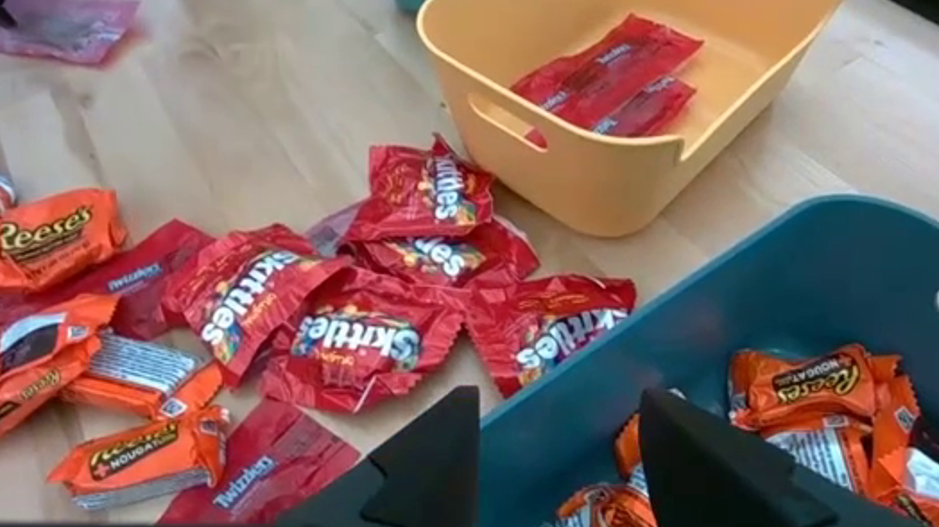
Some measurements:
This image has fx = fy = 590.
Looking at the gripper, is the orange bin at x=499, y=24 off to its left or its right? left
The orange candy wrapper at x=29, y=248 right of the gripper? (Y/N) N
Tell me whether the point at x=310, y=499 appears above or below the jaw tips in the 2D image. below
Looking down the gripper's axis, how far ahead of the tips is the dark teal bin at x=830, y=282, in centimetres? ~11.7 cm
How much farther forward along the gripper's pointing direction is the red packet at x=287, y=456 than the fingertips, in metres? ~0.106 m
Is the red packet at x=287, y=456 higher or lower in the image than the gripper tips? lower
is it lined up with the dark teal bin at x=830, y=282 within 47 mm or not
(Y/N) N
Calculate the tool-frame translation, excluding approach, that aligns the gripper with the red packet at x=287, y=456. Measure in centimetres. 10.1 cm left, then 8.6 cm down
